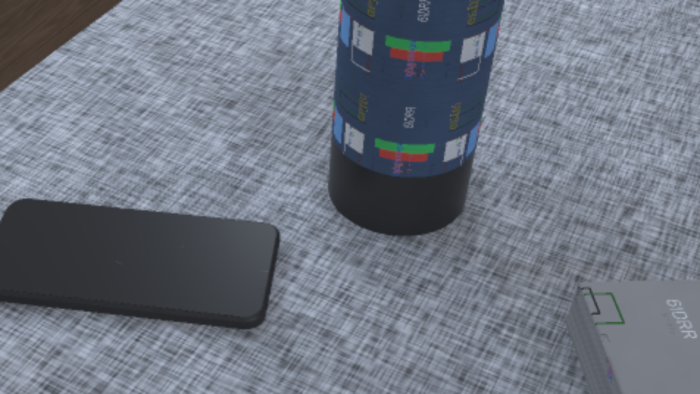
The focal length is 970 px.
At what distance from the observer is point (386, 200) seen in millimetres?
501

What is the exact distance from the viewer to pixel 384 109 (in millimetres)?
466

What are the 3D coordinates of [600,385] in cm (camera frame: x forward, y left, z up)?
(43.2, -10.8, -8.2)

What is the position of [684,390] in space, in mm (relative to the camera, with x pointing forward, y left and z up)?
(412, -136, -79)

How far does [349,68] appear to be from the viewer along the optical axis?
18.45 inches

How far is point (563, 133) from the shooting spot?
0.595m

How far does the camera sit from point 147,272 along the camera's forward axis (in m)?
0.470

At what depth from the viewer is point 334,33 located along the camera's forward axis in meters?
0.668

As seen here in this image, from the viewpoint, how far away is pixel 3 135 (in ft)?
1.834

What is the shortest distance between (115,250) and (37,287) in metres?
0.044

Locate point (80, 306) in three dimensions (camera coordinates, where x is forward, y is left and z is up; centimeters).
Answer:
(45.5, 12.9, -5.3)

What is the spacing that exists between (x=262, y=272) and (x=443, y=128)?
112 millimetres

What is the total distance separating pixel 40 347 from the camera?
44.0 centimetres

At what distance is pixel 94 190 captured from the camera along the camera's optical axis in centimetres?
52.7
